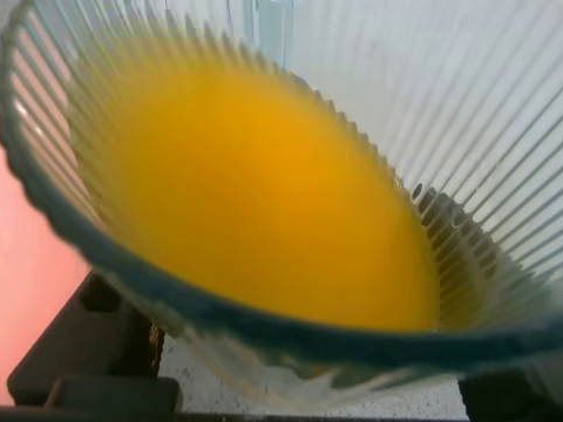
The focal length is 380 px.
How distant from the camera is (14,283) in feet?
0.459

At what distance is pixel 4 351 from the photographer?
5.36 inches

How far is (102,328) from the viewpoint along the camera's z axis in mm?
74

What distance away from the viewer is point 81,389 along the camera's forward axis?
0.196 ft

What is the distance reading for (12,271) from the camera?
141 mm

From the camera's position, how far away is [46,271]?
0.444 feet

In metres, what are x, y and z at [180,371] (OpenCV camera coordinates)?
(-0.056, 0.088, 0.206)

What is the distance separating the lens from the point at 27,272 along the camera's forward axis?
0.139 meters

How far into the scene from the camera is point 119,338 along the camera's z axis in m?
0.073

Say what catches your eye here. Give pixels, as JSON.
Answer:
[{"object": "orange liquid", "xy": [260, 201]}, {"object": "cup", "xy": [483, 140]}]
